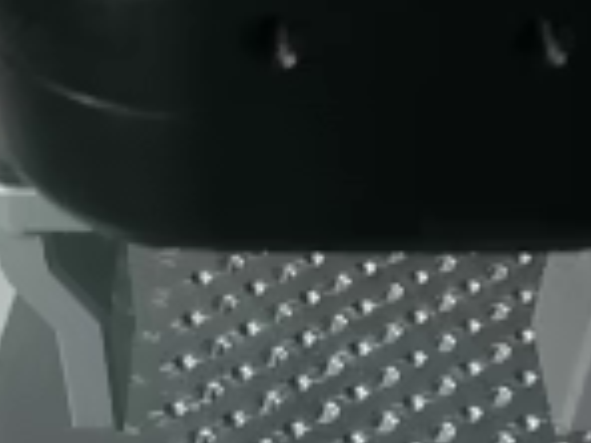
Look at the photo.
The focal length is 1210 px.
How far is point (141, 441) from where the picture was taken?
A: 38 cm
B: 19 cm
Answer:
A
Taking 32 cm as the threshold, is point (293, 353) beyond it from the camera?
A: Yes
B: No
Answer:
A
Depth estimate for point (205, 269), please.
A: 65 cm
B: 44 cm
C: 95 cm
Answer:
B
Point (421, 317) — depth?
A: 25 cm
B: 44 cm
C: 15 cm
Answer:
B
